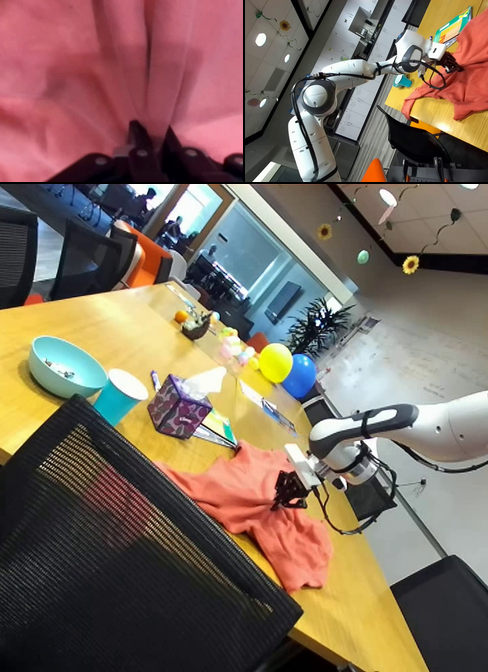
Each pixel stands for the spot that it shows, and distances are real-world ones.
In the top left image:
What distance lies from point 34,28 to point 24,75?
2.8 centimetres

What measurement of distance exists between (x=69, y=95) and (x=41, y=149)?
0.127 ft

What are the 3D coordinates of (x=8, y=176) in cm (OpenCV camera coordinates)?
(-7.7, 5.8, 19.2)

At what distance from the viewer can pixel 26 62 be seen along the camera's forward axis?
0.17 m

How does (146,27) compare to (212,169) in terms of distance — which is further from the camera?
(146,27)

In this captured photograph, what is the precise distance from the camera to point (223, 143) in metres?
0.19

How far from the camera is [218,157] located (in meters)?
0.19

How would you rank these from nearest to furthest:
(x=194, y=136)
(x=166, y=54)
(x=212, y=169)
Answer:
(x=212, y=169)
(x=166, y=54)
(x=194, y=136)

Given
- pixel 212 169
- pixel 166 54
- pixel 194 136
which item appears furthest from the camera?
pixel 194 136

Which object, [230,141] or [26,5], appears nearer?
[26,5]

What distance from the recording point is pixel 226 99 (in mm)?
186

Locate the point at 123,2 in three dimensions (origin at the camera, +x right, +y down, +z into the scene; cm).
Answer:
(0.0, -4.7, 16.1)

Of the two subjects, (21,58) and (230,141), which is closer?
(21,58)

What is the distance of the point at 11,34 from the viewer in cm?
16.9

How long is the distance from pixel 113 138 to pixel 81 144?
0.02 metres

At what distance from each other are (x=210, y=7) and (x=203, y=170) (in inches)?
3.74

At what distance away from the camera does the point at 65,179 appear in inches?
4.12

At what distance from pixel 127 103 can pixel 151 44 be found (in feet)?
0.12

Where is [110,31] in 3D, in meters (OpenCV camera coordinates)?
(-0.007, -0.033, 0.169)

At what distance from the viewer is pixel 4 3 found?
6.59 inches

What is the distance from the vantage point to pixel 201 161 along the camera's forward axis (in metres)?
0.12

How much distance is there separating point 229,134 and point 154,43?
0.261 feet

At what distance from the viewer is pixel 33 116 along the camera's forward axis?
0.597ft
